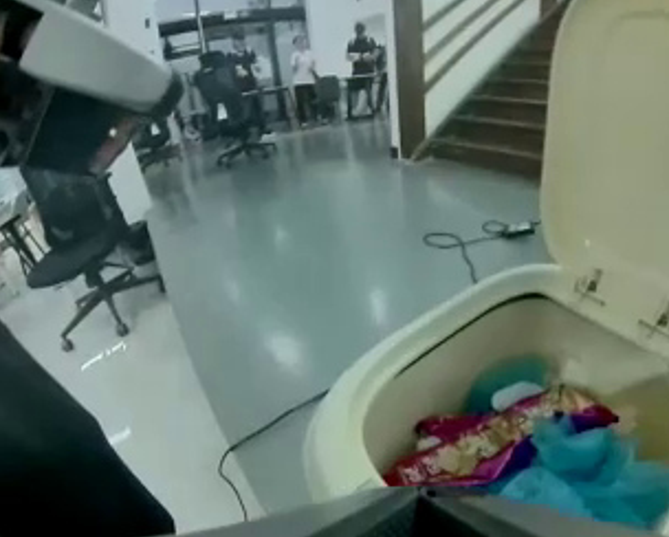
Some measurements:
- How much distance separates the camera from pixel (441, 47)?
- About 2464 mm from the camera.
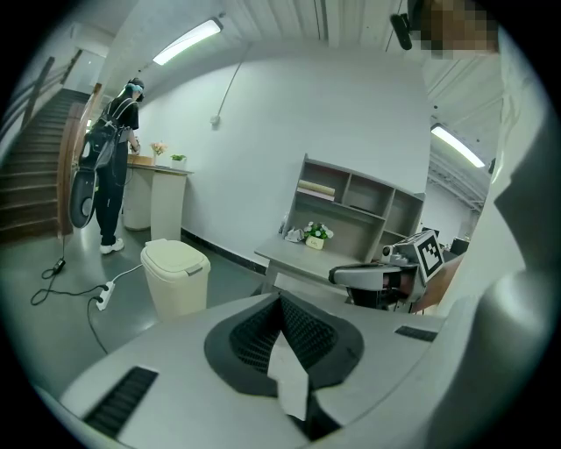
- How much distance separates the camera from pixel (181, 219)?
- About 1446 mm from the camera.
